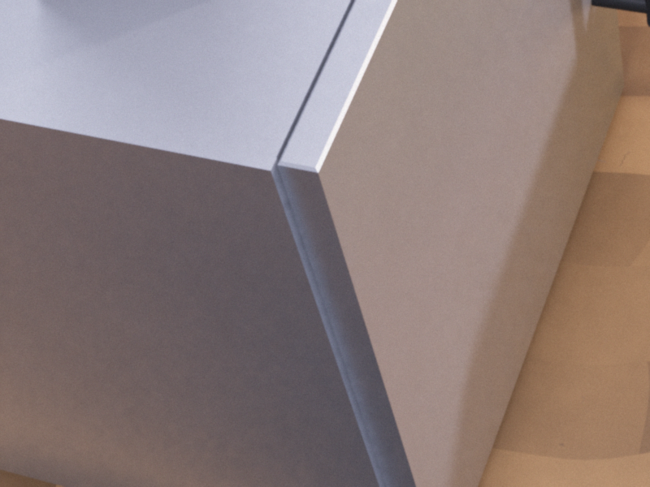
- z offset the point at (638, 22) from the point at (140, 172) (mm): 363
- the point at (57, 195) → the point at (71, 358) length (mm): 125
- foreground pick, the point at (10, 438) vs the point at (57, 195): point at (57, 195)
- the point at (446, 87) depth estimate (mm): 698
